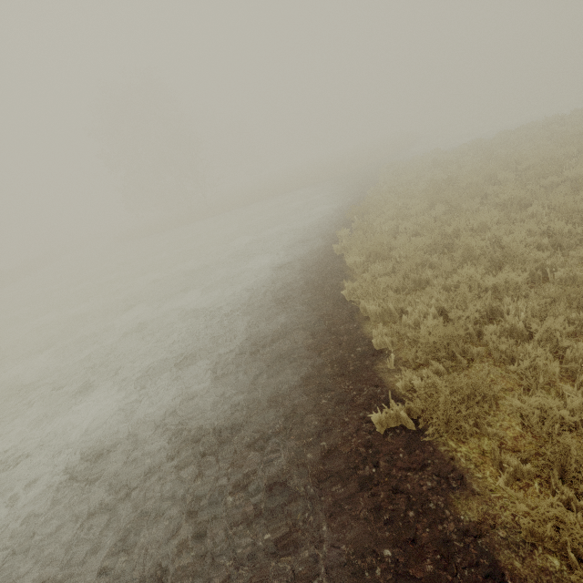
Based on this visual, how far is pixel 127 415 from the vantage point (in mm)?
5516

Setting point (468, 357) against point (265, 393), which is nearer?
point (468, 357)

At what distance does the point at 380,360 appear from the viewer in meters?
4.62

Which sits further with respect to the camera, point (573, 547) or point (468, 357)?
point (468, 357)

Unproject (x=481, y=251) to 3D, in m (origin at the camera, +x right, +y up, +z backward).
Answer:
(3.91, 0.82, -6.00)

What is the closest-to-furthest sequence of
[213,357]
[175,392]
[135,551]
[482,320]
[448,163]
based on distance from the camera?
1. [135,551]
2. [482,320]
3. [175,392]
4. [213,357]
5. [448,163]

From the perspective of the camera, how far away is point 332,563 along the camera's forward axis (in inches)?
103

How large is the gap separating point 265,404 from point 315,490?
1.60 meters

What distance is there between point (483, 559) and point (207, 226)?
26.2m

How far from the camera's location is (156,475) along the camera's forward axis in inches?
161

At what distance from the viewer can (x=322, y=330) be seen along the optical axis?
19.3 ft

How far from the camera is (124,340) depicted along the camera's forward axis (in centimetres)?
888

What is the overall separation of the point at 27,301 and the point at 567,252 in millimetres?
28407

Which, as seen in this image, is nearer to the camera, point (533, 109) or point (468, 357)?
point (468, 357)

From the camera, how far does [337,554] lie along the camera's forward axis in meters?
2.67

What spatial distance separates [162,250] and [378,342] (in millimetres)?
20831

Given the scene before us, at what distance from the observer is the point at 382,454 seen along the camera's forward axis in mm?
3324

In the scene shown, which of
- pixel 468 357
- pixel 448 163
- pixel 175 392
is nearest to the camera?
pixel 468 357

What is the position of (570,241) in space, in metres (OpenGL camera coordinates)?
(5.31, 0.94, -5.54)

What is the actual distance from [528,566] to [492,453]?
2.65ft

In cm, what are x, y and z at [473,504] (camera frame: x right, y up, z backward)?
(166, -194, -266)

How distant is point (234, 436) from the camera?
13.9 ft

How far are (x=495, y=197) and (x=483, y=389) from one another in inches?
279
